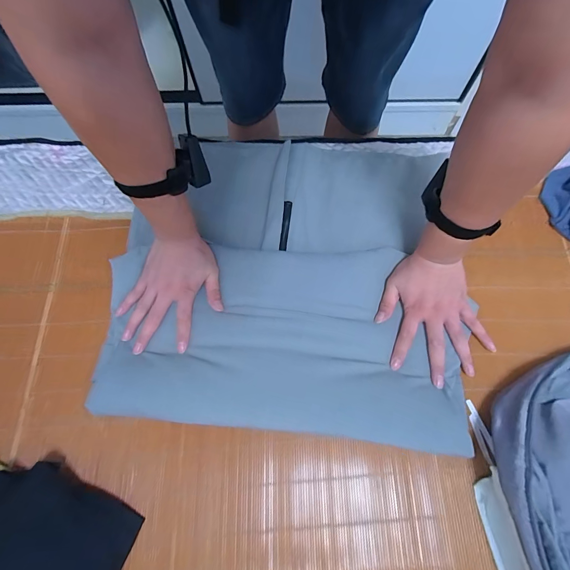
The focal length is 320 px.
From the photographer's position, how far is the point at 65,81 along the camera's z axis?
26.9 cm

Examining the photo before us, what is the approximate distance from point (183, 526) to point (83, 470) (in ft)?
0.525

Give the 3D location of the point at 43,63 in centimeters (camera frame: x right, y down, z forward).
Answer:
(-19.6, -18.0, 25.7)

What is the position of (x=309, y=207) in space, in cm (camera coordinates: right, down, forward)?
(4.4, -13.6, 55.7)

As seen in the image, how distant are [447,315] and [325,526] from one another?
0.335 metres

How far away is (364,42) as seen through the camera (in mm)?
506

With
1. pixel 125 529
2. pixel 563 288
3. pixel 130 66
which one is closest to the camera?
pixel 130 66

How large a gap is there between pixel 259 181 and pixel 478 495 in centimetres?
57.7

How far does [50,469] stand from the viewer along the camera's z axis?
16.37 inches

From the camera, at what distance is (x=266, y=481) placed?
1.429 feet

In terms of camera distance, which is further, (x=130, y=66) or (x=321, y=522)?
(x=321, y=522)

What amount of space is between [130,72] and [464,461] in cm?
60.6

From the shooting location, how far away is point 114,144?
31.8cm

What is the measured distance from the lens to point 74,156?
24.76 inches

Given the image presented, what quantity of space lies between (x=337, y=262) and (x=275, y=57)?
15.32 inches

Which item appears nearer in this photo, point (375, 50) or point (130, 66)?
point (130, 66)

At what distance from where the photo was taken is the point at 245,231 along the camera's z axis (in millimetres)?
556

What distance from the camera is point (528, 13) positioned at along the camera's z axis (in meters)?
0.214

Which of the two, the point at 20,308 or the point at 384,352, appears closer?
the point at 384,352

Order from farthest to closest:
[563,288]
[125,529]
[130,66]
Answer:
[563,288]
[125,529]
[130,66]

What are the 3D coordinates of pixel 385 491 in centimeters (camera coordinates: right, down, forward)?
(13.5, 27.7, 42.5)

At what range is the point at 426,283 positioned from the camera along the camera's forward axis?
46.9 cm

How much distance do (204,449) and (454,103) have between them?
4.149 feet
